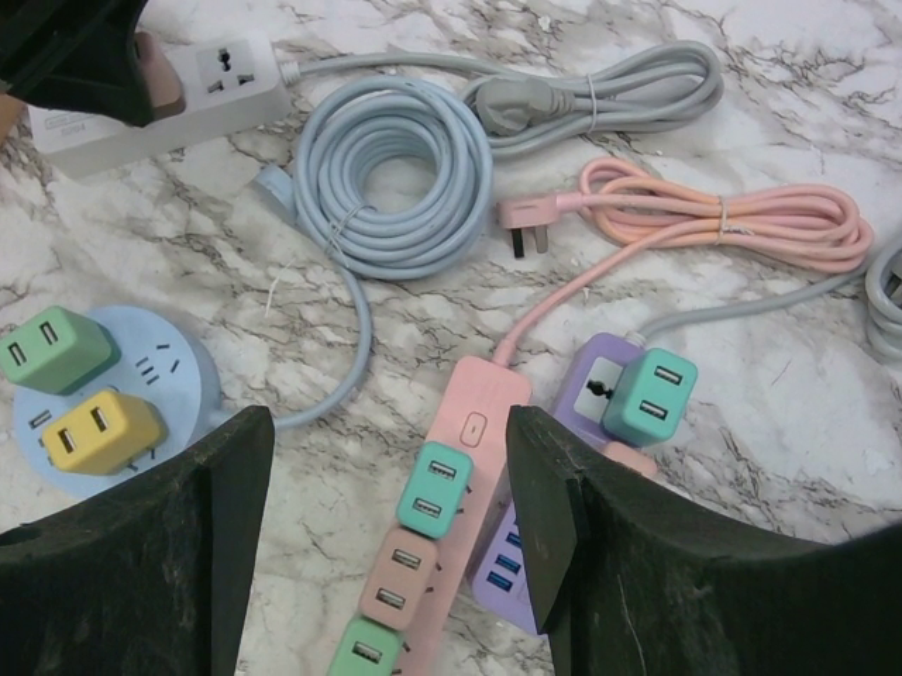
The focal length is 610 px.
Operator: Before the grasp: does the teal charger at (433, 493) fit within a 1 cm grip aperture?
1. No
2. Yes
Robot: 1
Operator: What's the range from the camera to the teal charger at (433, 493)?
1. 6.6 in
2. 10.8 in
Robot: 2
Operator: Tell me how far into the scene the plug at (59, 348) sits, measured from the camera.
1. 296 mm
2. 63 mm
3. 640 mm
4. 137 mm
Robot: 1
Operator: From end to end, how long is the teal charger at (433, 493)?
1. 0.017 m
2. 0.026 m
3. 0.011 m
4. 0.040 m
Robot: 4
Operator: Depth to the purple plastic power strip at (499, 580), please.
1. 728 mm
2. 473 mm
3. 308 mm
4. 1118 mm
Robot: 3
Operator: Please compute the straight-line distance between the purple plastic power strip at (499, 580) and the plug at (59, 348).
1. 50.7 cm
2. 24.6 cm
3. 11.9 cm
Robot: 2
